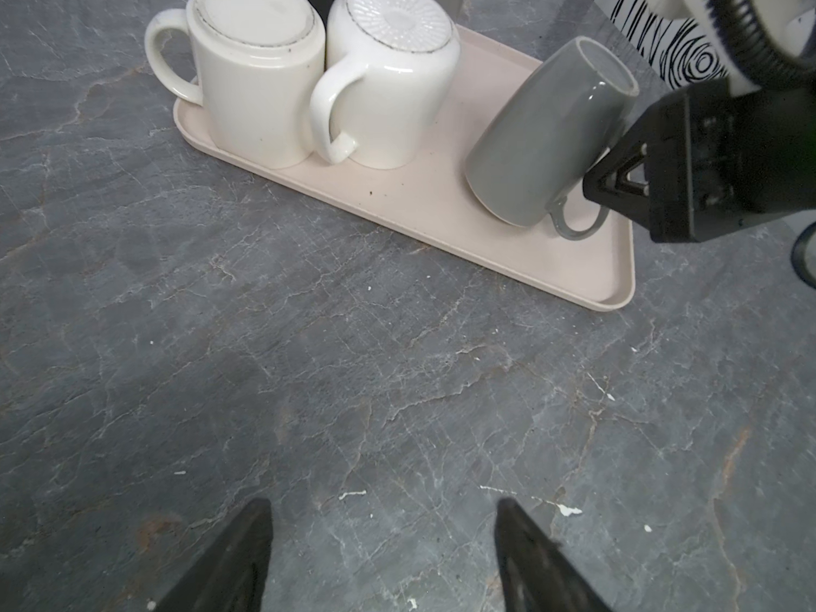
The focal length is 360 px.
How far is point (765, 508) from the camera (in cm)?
25.4
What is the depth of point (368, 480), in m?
0.21
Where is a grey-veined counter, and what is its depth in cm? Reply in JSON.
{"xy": [204, 342], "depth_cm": 22.0}
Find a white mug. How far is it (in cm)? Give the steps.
Position in the image: (390, 82)
Endpoints: (326, 64), (447, 91)
Span in the image = √((447 − 326)² + (91 − 64)²) = 124 px
Actual span ≈ 8.4 cm
Distance from the camera = focal length × actual span ÷ span in the image = 360 × 8.4 ÷ 124 = 24.4 cm
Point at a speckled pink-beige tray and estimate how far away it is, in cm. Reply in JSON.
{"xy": [428, 215], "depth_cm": 29.3}
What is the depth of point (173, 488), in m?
0.19
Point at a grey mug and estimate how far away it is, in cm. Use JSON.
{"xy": [542, 128], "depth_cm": 24.6}
